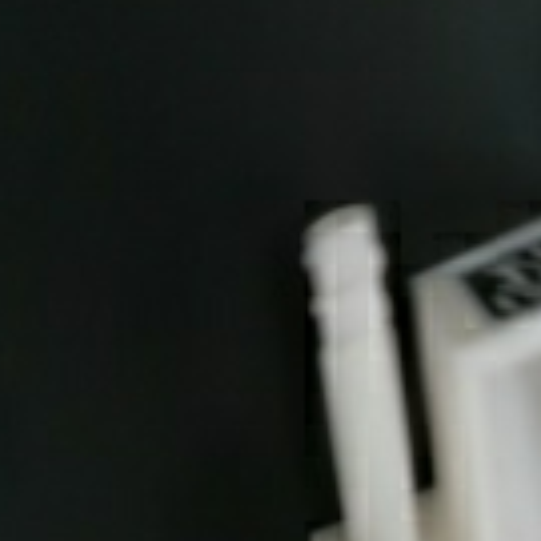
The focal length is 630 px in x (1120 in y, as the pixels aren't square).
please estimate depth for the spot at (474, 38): Roughly 14.1 centimetres from the viewpoint.
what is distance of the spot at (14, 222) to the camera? It's 14.0 centimetres away.
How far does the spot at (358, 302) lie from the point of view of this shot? Maybe 12.7 centimetres.
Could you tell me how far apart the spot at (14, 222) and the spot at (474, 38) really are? 10.4 centimetres or so.
